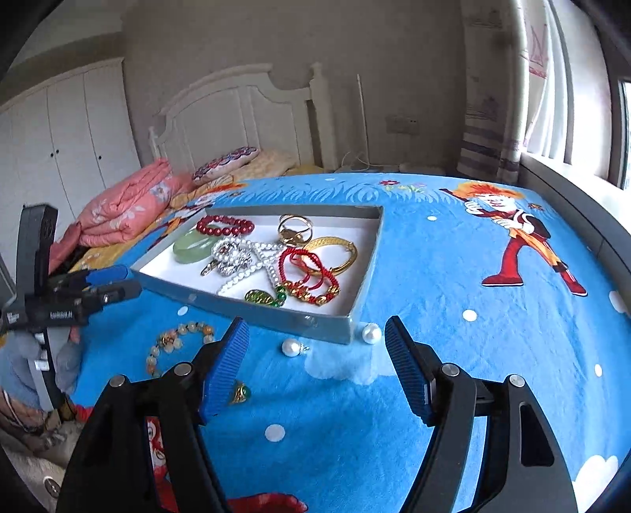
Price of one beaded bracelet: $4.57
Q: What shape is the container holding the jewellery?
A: It is a shallow rectangle.
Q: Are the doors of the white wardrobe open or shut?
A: The wardrobe doors are shut.
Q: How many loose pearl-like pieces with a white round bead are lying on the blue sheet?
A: There are two of them.
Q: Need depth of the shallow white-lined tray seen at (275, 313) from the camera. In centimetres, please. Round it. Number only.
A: 17
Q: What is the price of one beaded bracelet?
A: $4.57
